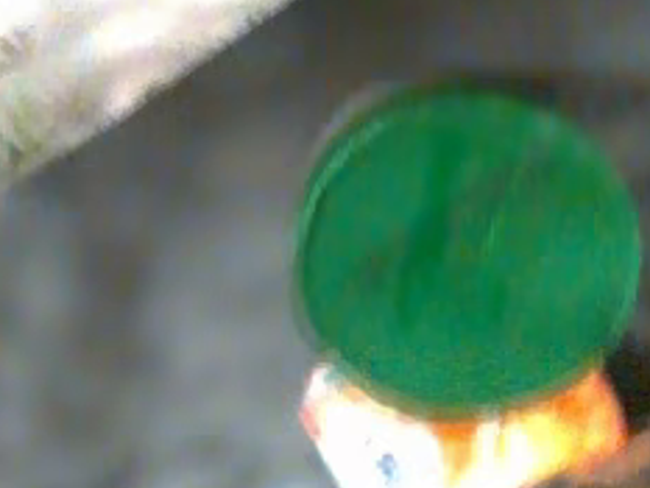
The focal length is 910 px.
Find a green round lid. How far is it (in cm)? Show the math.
Pixel: (470, 238)
Opposite edges: (297, 252), (640, 252)
Apparent size = 640 - 297 = 343 px
True size ≈ 6.3 cm
Distance = focal length · true size / apparent size = 910 · 6.3 / 343 = 16.7 cm
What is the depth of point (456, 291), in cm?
17.2
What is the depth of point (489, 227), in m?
0.168
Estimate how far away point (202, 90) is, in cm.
24.9
